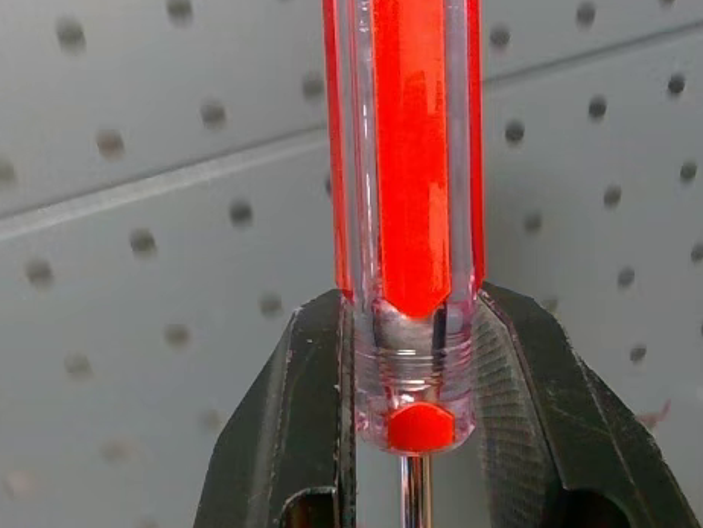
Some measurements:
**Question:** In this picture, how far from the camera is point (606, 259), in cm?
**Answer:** 17.1

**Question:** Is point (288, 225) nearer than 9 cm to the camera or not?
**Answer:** nope

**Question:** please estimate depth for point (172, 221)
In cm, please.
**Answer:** 14.9

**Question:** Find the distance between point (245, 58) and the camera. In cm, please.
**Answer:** 14.3

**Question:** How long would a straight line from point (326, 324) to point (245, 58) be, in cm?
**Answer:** 8.4

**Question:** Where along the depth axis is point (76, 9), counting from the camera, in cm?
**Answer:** 13.3

